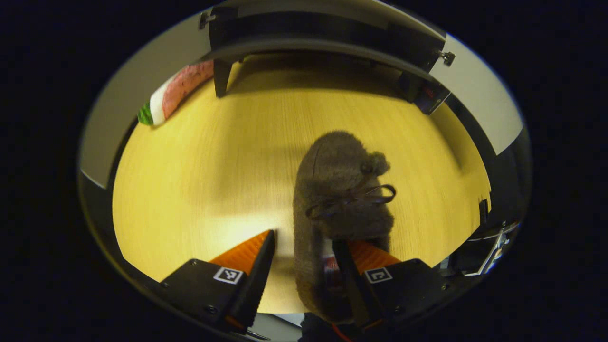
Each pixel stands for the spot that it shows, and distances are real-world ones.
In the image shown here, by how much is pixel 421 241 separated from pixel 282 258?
18.9cm

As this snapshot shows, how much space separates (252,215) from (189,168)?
0.12 meters

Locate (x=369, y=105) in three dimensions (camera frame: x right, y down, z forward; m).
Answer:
(0.119, -0.137, 0.231)

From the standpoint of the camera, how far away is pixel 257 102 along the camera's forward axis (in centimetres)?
22.3

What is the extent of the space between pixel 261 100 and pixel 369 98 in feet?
0.66

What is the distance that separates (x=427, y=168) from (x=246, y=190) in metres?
0.27

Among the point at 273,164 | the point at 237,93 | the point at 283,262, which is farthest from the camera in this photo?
the point at 237,93

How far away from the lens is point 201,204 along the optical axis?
0.15 meters

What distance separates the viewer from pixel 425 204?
168 mm

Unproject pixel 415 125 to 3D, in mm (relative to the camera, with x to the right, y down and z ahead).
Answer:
(217, -105, 222)

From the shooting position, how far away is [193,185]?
0.16 m

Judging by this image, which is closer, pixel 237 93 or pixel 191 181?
pixel 191 181

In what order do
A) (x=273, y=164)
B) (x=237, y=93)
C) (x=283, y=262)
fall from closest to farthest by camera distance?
(x=283, y=262), (x=273, y=164), (x=237, y=93)

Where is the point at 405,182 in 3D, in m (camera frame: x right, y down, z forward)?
(0.142, 0.016, 0.177)

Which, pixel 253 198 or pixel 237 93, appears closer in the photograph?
pixel 253 198

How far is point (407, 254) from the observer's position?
0.14 m

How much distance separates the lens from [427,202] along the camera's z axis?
0.17m

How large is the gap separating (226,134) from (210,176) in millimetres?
74

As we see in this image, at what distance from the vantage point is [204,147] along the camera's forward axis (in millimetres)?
187

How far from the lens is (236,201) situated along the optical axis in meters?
0.16

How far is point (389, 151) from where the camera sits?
193 mm

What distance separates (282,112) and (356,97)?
142 mm
